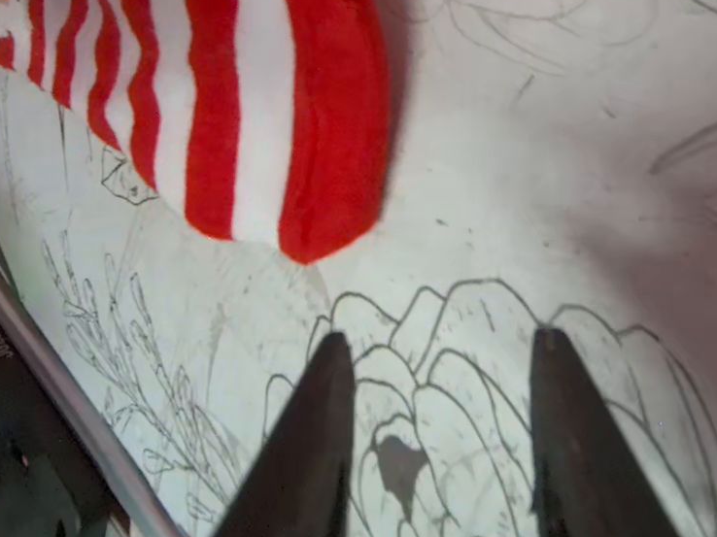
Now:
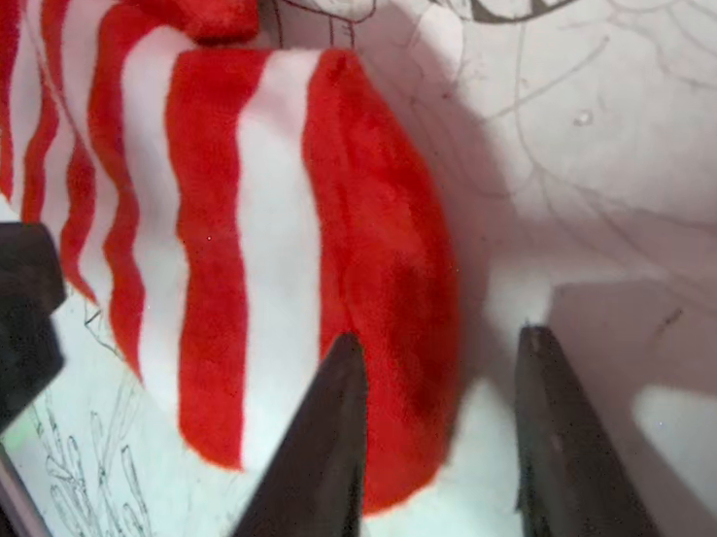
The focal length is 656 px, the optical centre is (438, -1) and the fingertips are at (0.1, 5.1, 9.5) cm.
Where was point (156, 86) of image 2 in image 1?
out of view
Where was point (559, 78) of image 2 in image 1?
out of view
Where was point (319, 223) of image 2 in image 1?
[294, 41]
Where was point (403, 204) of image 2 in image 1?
[353, 12]
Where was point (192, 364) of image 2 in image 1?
[197, 161]
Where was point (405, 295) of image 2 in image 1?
[354, 84]
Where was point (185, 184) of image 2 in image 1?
[196, 21]
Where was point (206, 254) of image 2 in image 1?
[210, 75]
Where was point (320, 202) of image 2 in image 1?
[294, 25]
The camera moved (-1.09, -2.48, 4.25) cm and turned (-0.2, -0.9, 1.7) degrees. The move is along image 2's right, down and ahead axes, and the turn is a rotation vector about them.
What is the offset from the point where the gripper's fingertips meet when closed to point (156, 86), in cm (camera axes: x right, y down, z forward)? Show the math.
Same point in image 1: out of view, so can't triangulate
Depth ≈ 12.4 cm
Right of the camera = (x - centre x) · depth / focal length = (156 - 438) · 12.4 / 656 = -5.3 cm
Down from the camera = (y - centre y) · depth / focal length = (86 - (-1)) · 12.4 / 656 = 1.6 cm
Offset = (right, down, depth) - fingertips = (-5.3, 1.6, 12.4) - (0.1, 5.1, 9.5) = (-5.4, -3.5, 2.9) cm
Is that point where the fingertips would close? no
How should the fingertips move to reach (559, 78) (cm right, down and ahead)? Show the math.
Same point in image 1: out of view, so can't triangulate
Depth ≈ 9.6 cm
Right of the camera = (x - centre x) · depth / focal length = (559 - 438) · 9.6 / 656 = 1.8 cm
Down from the camera = (y - centre y) · depth / focal length = (78 - (-1)) · 9.6 / 656 = 1.2 cm
Offset = (right, down, depth) - fingertips = (1.8, 1.2, 9.6) - (0.1, 5.1, 9.5) = (1.7, -3.9, 0.1) cm
Is that point where the fingertips would close? no
